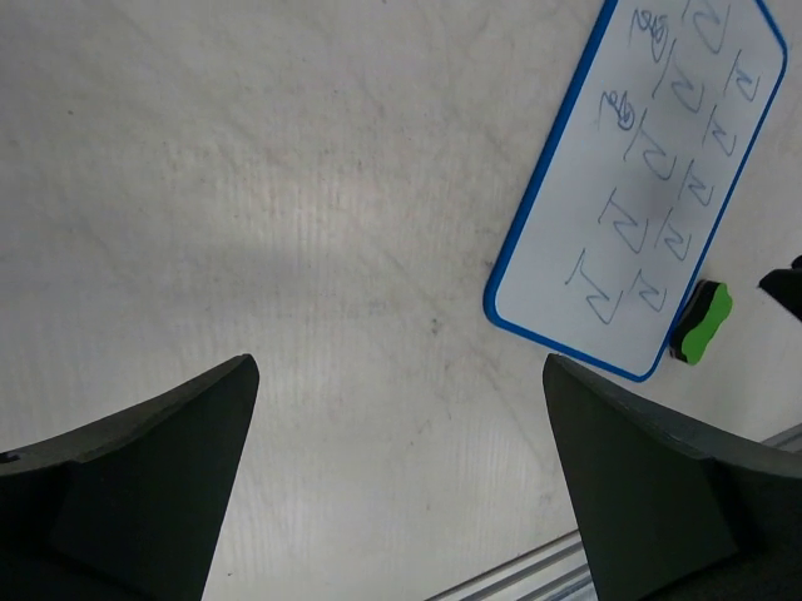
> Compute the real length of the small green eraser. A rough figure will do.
About 0.07m.
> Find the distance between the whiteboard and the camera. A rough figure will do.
About 0.34m.
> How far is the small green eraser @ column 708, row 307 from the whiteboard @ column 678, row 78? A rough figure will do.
About 0.18m.
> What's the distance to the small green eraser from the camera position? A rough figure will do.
About 0.40m.
